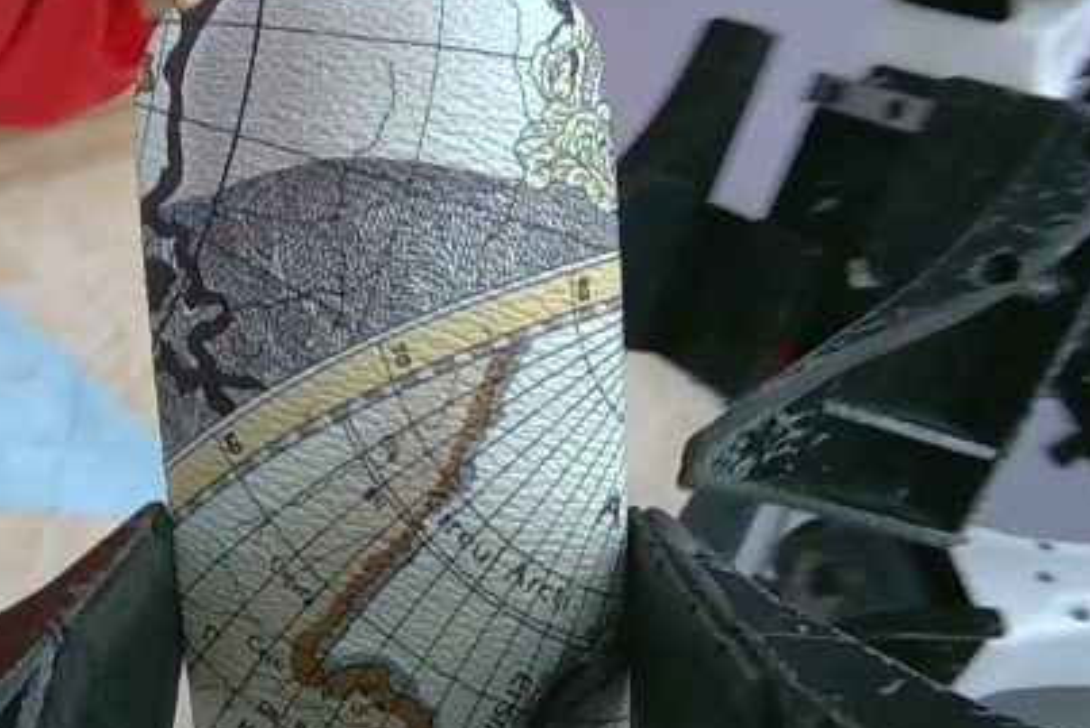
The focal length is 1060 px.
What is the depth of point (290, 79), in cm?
11.8
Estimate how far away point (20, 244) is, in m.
0.583
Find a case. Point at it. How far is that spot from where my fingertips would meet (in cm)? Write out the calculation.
Where the fingertips would meet: pixel (410, 536), depth ≈ 14.9 cm
Case: pixel (390, 453), depth ≈ 12.2 cm
Ahead = object depth - fingertip depth = 12.2 - 14.9 = -2.7 cm
Right of the fingertips ≈ -0.2 cm
Down from the fingertips ≈ -1.3 cm
Distance = sqrt(ahead^2 + right^2 + down^2) = sqrt((-2.7)^2 + (-0.2)^2 + (-1.3)^2) = 3.0 cm
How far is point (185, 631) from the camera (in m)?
0.135
